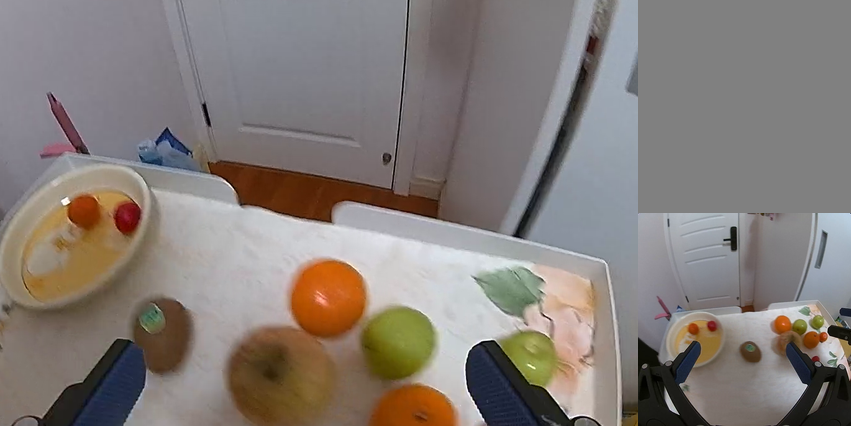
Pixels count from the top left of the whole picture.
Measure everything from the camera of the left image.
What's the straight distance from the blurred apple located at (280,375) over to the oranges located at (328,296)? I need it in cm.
7.1 centimetres
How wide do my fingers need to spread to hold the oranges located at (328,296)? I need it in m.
0.055 metres
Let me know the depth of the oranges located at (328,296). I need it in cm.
26.5 centimetres
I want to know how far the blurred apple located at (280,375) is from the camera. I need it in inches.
8.5 inches
